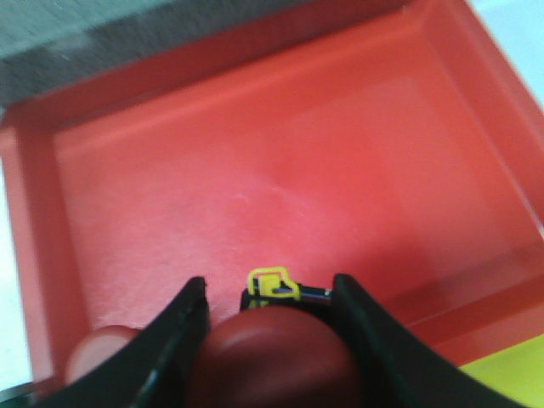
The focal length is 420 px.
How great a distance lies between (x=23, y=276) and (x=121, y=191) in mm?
81

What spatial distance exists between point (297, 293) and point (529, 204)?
188 mm

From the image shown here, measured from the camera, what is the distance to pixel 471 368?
24.2cm

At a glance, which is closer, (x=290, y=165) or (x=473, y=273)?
(x=473, y=273)

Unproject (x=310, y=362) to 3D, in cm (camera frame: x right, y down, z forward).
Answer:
(0.8, 3.3, 8.2)

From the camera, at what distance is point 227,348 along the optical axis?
0.274ft

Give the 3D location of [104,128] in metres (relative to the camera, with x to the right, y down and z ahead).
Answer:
(-0.124, -0.049, 0.316)

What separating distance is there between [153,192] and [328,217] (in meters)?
0.124

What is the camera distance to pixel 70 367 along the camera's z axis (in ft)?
0.629

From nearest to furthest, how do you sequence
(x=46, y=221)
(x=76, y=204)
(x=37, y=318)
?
(x=37, y=318) < (x=46, y=221) < (x=76, y=204)

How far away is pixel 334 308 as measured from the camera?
10.8cm

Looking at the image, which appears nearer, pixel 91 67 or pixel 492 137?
pixel 91 67

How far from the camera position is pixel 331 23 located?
0.307 meters

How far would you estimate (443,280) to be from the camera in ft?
0.850

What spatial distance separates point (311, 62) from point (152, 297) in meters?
0.204

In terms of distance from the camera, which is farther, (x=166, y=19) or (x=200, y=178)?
(x=200, y=178)

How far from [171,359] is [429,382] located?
4.3 cm

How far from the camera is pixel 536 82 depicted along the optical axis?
29.1cm

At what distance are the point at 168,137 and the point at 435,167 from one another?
0.623 feet

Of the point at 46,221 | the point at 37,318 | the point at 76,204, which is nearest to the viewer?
the point at 37,318

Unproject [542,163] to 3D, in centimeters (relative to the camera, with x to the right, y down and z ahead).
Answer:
(16.3, -1.8, 25.2)

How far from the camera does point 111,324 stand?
0.889ft

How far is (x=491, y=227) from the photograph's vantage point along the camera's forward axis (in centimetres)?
26.7
